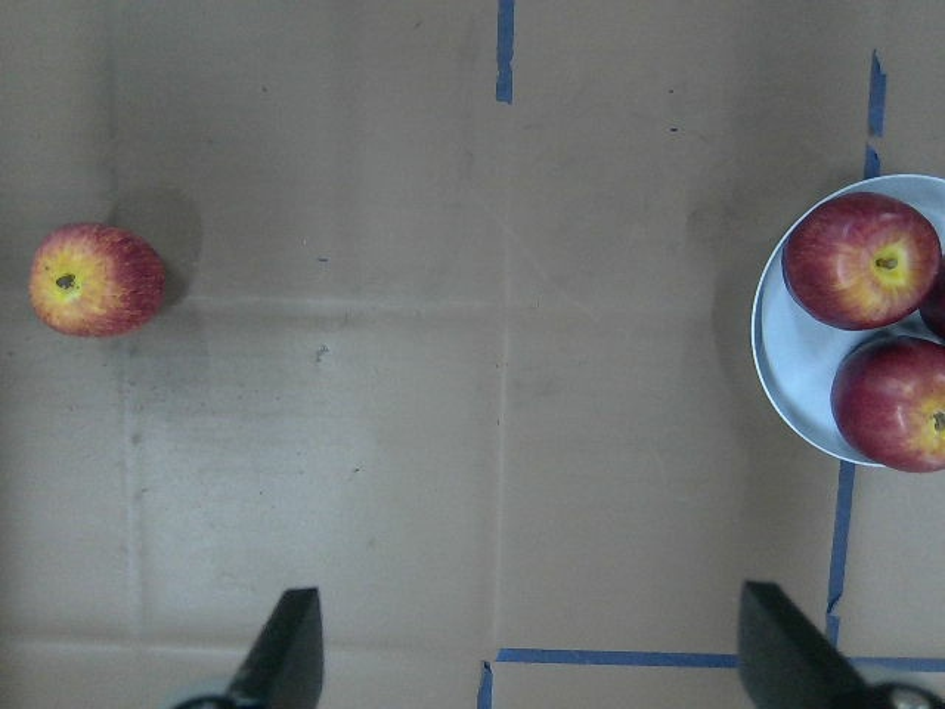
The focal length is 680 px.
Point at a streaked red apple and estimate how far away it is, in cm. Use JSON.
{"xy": [888, 392], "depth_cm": 39.4}
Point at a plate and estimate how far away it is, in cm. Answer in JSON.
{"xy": [799, 350], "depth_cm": 44.2}
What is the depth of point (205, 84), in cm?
43.3
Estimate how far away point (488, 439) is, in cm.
45.6
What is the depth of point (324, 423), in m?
0.46
